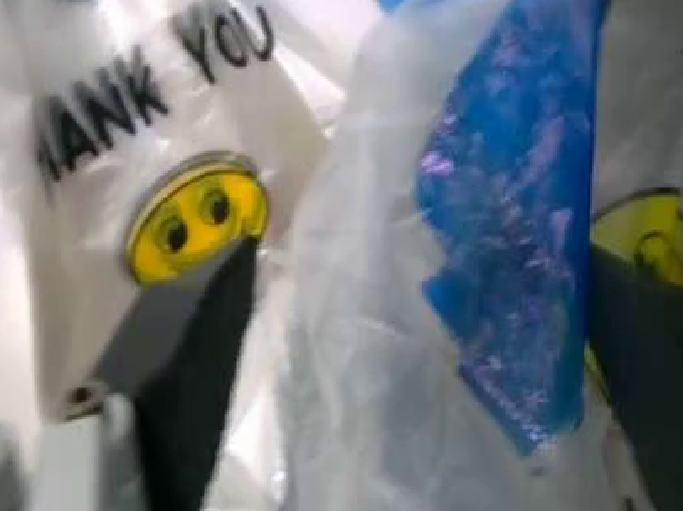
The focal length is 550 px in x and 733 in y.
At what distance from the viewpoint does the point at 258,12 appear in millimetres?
349

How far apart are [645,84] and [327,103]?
0.723ft

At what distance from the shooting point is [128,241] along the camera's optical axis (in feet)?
1.325

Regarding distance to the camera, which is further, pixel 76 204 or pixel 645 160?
pixel 76 204

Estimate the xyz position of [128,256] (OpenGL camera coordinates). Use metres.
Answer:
(-0.153, -0.001, -0.404)

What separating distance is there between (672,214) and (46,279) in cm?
32.5

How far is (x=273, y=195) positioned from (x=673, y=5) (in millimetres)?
291

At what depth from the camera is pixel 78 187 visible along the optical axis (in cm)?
38.6

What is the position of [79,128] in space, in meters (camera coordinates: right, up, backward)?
(-0.178, 0.065, -0.385)

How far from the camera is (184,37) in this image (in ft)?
1.253

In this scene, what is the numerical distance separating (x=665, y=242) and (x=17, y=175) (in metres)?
0.315

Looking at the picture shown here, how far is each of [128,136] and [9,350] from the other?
0.449ft

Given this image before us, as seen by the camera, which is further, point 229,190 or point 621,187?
point 229,190

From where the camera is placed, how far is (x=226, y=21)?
0.359 meters

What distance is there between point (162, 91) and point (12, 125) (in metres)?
0.105

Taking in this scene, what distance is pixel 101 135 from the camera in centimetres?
39.3

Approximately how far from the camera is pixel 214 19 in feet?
1.209

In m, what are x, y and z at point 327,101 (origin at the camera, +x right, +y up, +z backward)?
(-0.008, 0.076, -0.363)

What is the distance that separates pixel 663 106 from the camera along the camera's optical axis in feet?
0.580

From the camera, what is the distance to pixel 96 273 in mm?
396
